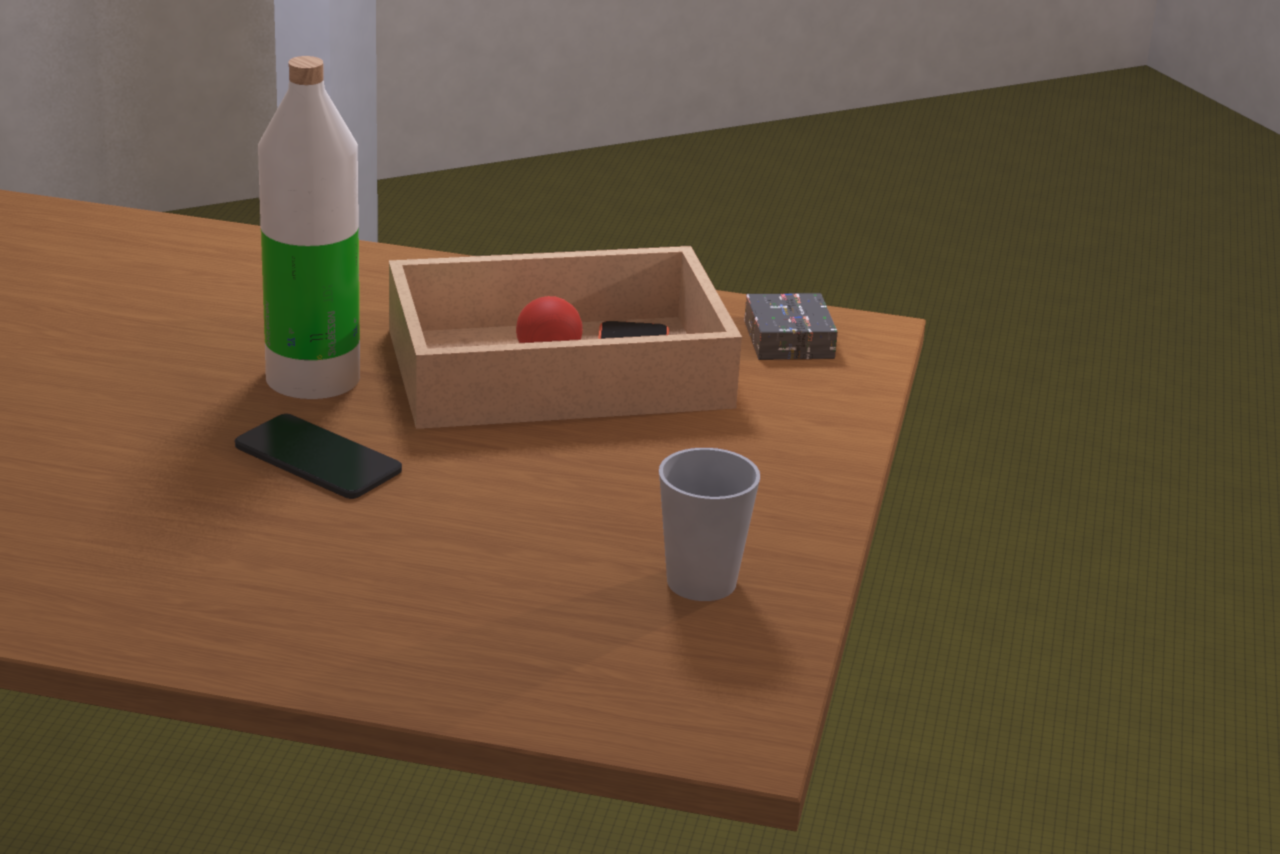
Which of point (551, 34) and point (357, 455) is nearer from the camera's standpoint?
point (357, 455)

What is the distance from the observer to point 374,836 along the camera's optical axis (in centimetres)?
288.3

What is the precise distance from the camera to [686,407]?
6.952ft

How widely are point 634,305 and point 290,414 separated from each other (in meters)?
0.389

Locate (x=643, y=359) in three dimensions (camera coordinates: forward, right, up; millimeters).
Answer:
(2084, 3, 62)

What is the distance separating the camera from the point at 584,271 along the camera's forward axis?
7.348 ft

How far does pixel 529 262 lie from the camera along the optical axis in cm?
222.2

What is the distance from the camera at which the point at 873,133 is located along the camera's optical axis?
5082 millimetres

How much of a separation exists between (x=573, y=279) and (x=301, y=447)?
1.200ft

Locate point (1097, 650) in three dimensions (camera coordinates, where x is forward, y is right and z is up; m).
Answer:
(3.330, 0.668, -0.326)

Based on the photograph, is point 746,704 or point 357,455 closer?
point 746,704

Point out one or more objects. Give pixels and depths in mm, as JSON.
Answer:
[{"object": "box", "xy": [790, 326], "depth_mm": 2218}, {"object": "cup", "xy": [706, 519], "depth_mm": 1794}]

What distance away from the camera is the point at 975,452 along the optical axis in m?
3.830

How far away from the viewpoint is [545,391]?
6.817 feet

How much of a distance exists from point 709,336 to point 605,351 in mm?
98

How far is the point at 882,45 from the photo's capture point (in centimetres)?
516.8

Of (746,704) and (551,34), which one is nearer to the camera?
(746,704)

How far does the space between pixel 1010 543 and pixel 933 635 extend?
1.005 ft
